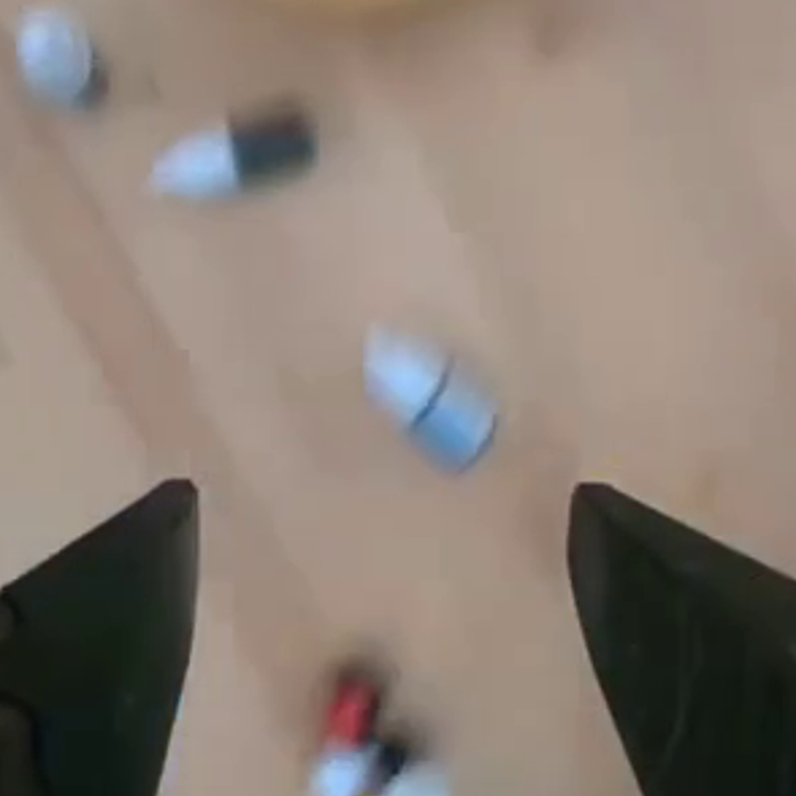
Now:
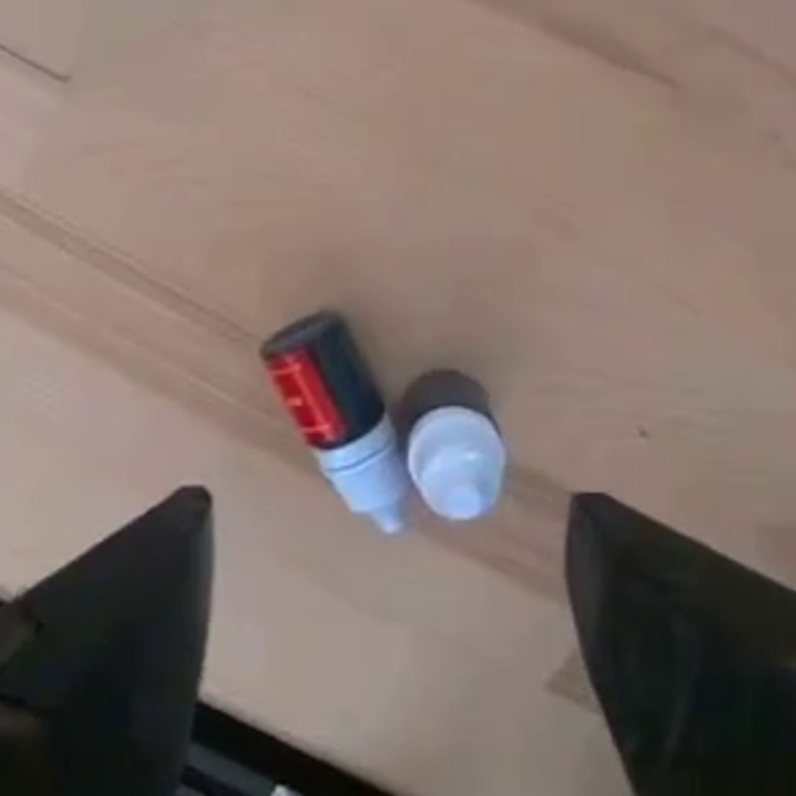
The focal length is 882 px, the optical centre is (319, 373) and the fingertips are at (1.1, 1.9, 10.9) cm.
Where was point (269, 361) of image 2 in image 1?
[337, 678]
